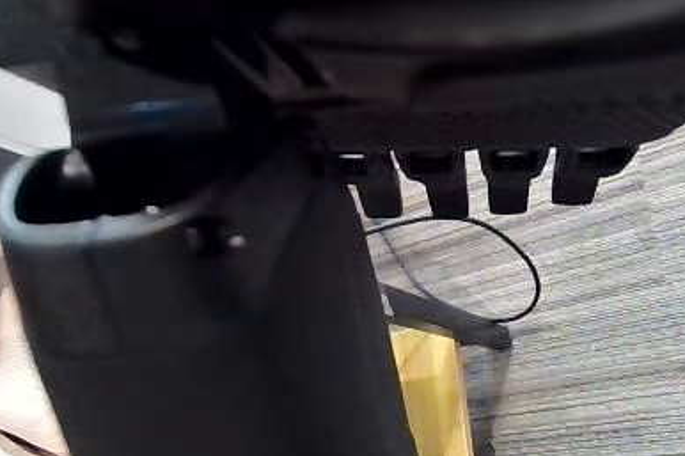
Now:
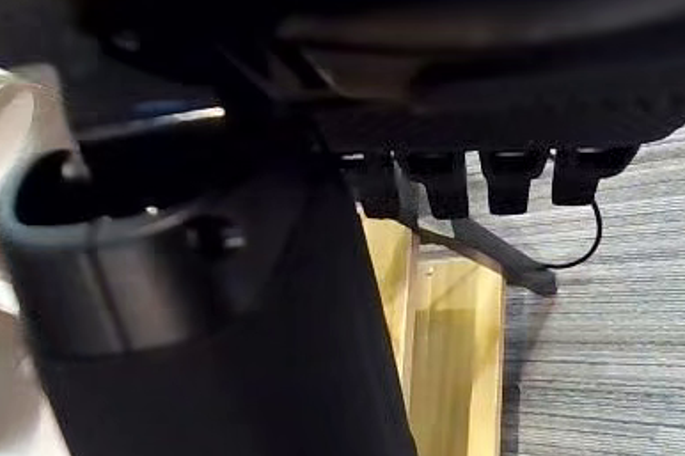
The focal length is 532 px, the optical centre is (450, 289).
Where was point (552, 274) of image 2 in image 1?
[504, 327]
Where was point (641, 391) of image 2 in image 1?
[609, 428]
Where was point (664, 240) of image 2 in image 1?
[602, 279]
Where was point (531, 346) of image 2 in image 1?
[497, 402]
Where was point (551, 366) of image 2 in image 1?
[519, 418]
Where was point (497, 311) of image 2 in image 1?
[455, 375]
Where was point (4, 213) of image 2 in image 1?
on the gripper
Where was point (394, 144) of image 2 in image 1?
on the gripper
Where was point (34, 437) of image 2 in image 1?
out of view
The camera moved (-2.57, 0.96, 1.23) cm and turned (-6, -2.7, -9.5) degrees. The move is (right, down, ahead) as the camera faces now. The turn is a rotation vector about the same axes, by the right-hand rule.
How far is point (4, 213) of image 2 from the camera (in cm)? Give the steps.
Match in image 1: it moves with the camera, so can't triangulate
Depth ≈ 4.8 cm
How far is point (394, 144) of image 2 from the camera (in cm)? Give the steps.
Match in image 1: it moves with the camera, so can't triangulate
Depth ≈ 6.8 cm
